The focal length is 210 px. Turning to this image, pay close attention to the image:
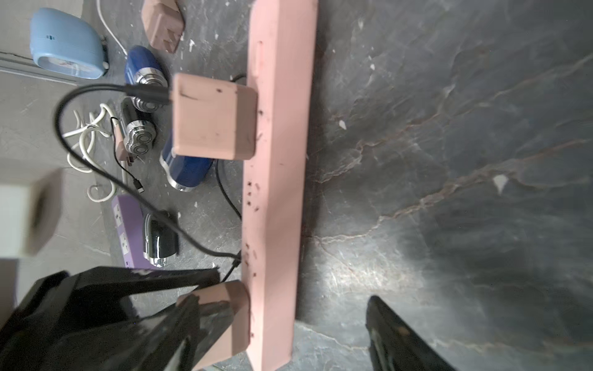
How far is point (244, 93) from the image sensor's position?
11.6 cm

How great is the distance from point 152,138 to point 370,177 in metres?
0.311

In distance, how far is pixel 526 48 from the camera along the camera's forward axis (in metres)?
0.085

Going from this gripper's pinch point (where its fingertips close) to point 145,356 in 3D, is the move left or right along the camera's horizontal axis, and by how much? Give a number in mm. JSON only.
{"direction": "left", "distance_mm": 48}

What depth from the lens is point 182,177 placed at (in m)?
0.212

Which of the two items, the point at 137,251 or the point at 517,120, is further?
the point at 137,251

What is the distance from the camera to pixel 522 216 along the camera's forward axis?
0.299ft

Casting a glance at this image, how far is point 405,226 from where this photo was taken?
0.392 feet

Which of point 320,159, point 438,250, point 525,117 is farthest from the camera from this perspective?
point 320,159

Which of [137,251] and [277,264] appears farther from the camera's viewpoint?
[137,251]

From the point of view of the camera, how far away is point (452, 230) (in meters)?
0.107

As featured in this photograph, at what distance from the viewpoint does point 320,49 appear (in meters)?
0.139

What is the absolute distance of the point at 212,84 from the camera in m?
0.109

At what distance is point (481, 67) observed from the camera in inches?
3.68

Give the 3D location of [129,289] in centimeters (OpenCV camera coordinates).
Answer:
(-9.6, 6.0, 12.8)

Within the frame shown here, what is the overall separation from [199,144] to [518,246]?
0.158 m

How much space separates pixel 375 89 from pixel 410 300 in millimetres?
117

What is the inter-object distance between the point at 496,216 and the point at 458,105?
5.2cm

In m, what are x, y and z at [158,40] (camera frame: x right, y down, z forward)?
(-0.141, -0.150, 0.230)

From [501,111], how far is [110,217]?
702 millimetres

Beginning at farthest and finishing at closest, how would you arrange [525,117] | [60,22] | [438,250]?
[60,22], [438,250], [525,117]

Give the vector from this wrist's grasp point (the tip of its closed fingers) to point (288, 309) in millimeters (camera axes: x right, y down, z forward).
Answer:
(1, 23, 37)

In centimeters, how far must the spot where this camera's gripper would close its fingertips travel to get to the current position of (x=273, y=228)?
3.8

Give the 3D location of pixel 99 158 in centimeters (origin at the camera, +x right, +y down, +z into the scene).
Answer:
(-47.0, -6.4, 52.6)

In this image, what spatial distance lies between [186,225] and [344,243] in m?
0.221

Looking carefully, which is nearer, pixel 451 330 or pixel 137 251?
pixel 451 330

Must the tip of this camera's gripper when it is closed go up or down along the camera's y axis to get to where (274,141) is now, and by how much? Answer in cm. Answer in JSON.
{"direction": "up", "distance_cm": 7.4}
